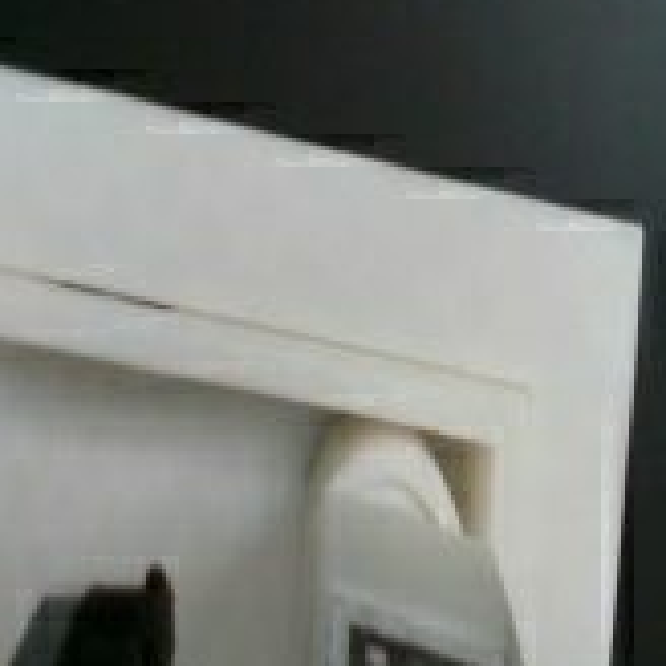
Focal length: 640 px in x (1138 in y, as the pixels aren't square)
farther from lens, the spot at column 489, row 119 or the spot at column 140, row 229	The spot at column 489, row 119
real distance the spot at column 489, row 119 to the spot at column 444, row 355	4.3 cm
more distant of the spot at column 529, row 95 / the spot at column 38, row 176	The spot at column 529, row 95
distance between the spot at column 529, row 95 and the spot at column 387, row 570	8.0 cm
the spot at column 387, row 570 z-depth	10.1 cm
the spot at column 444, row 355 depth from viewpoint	12.3 cm
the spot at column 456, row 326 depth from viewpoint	12.3 cm
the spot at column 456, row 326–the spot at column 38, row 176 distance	7.8 cm
